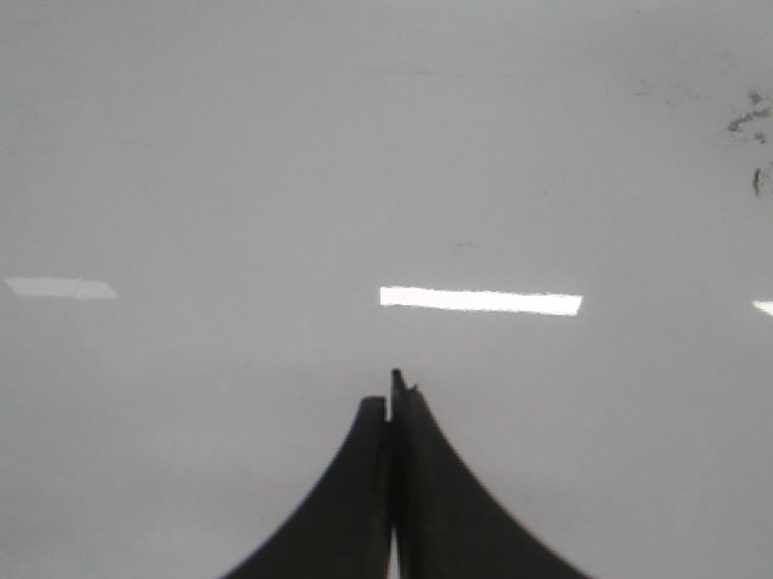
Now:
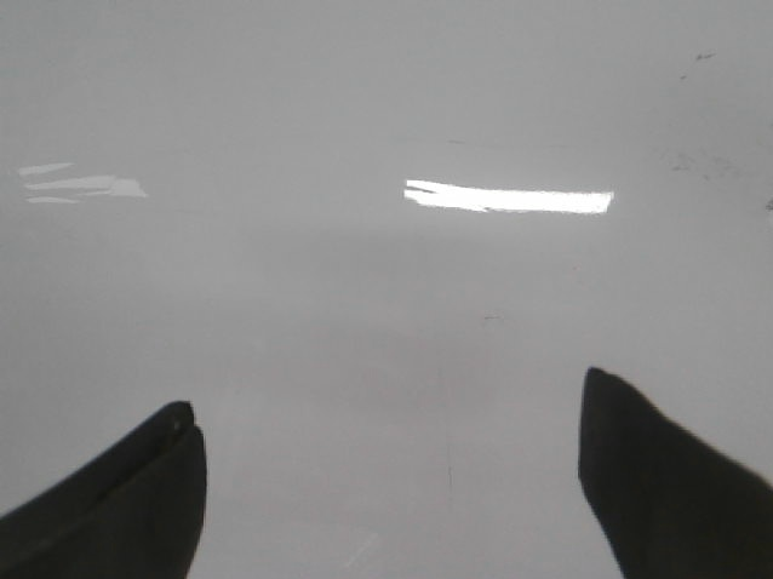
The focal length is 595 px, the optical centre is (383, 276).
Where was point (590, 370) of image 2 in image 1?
hidden
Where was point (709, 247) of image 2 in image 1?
[678, 167]
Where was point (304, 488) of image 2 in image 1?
[261, 439]
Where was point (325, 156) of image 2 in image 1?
[293, 89]
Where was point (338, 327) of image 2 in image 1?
[303, 259]
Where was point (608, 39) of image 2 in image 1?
out of view
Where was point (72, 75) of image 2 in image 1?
[44, 19]
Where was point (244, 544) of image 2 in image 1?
[189, 510]
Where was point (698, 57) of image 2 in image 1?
out of view
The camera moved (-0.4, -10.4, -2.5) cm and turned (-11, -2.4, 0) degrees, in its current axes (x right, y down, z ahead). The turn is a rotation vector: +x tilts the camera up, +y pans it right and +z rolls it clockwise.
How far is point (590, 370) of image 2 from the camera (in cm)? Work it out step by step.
Same point in image 1: hidden, so can't triangulate
Estimated depth ~ 33.5 cm
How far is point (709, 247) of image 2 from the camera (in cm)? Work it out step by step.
Same point in image 1: (678, 167)
Lens distortion: small
Without the rotation = (678, 167) rotated by (11, 2.4, 0) degrees = (728, 39)
Parallax in y = 39 - 247 = -208 px
Pixels from centre = 39 - 276 = -237 px
Depth = (focal length * move down - pixels from centre * move ahead) / parallax = (595 * (-10.4) - (-237) * (-2.5)) / (-208) = (-6188 - 592.5) / (-208) = -6780.5 / (-208) = 32.6 cm
